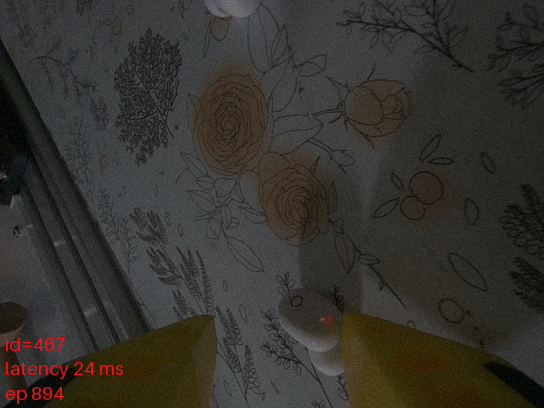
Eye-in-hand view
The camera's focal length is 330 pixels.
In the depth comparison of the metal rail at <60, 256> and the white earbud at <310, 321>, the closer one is the white earbud.
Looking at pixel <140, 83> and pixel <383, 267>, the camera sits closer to pixel <383, 267>.
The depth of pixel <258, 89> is 117 mm.
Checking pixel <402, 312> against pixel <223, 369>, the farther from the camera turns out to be pixel <223, 369>.
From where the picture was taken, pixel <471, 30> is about 77 mm away.
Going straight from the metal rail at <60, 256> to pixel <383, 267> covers 239 mm.
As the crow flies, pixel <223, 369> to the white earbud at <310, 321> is 63 mm.
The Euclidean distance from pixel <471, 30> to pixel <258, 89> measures 65 mm.
